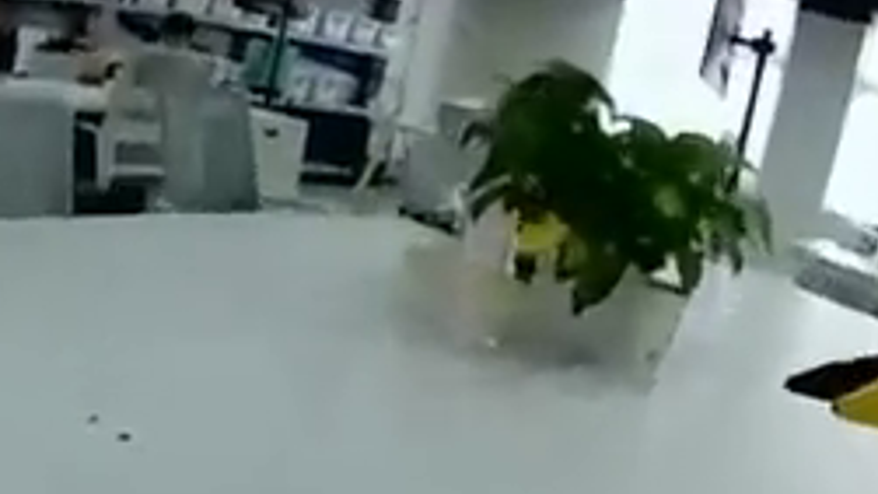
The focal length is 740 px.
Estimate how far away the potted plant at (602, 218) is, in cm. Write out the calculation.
Physical size ~ 29.7 cm
Edge pixels: (539, 346), (650, 124)
Size in the image = sqrt((650 - 539)**2 + (346 - 124)**2) = 248 px
Depth = focal length * physical size / size in the image = 740 * 29.7 / 248 = 88.6 cm
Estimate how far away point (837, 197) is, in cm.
516.7
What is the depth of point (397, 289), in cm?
101.5
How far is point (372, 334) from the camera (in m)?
0.825
